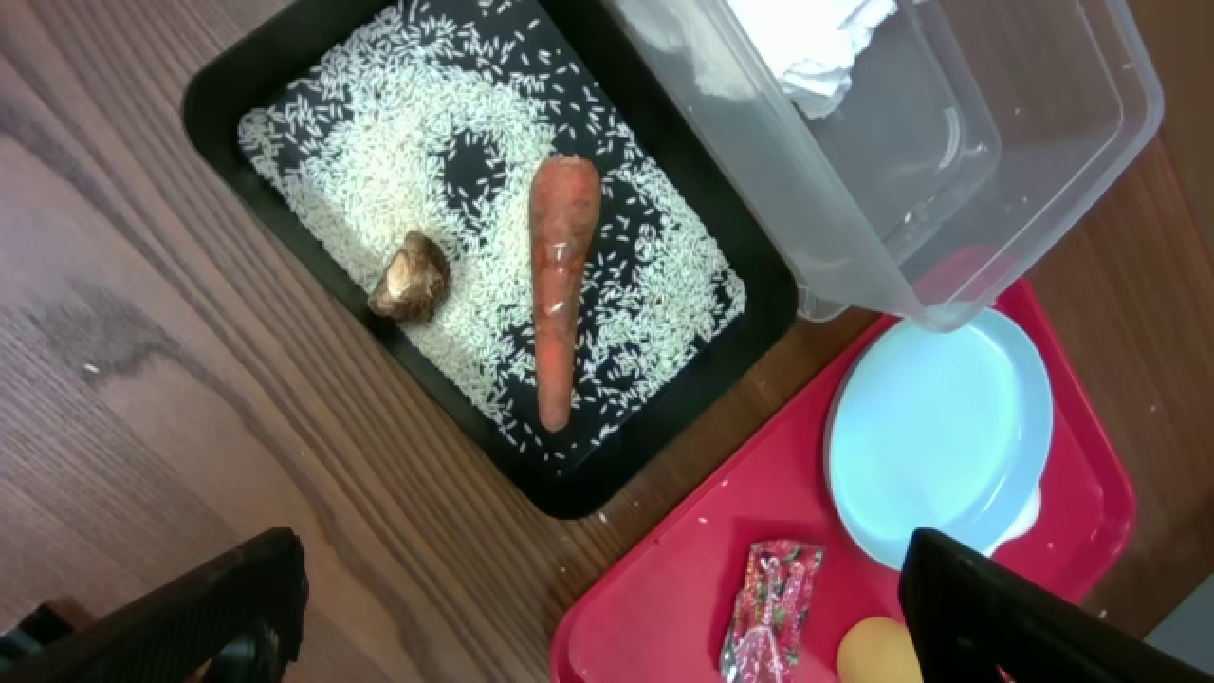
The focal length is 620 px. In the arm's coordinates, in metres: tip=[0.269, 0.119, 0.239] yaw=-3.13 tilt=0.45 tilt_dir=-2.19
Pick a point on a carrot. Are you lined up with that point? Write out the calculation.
Carrot: pixel (566, 190)
Going straight down, the gripper lands at: (480, 358)
Offset right in the image ≈ 0.040 m
Offset up in the image ≈ 0.088 m
Image right, in the arm's axes = (cos(yaw), sin(yaw)) = (cos(-3.13), sin(-3.13)) = (-1.000, -0.012)
Image up, in the arm's axes = (-sin(yaw), cos(yaw)) = (0.012, -1.000)
Move = offset right × image right + offset up × image up = 0.040 × (-1.000, -0.012) + 0.088 × (0.012, -1.000) = (-0.039, -0.088) m
Target = tip + move = (0.269, 0.119) + (-0.039, -0.088) = (0.230, 0.031) m
Length of the move = √((-0.039)² + (-0.088)²) = 0.096 m
Lined up (within 0.02 m)? 0.096 ≥ 0.02, so no
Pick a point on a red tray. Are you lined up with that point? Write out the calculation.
Red tray: pixel (642, 627)
Going straight down, the gripper lands at: (480, 358)
Offset right in the image ≈ 0.098 m
Offset up in the image ≈ -0.171 m
Image right, in the arm's axes = (cos(yaw), sin(yaw)) = (cos(-3.13), sin(-3.13)) = (-1.000, -0.012)
Image up, in the arm's axes = (-sin(yaw), cos(yaw)) = (0.012, -1.000)
Move = offset right × image right + offset up × image up = 0.098 × (-1.000, -0.012) + (-0.171) × (0.012, -1.000) = (-0.100, 0.170) m
Target = tip + move = (0.269, 0.119) + (-0.100, 0.170) = (0.169, 0.289) m
Length of the move = √((-0.100)² + 0.170²) = 0.197 m
Lined up (within 0.02 m)? 0.197 ≥ 0.02, so no
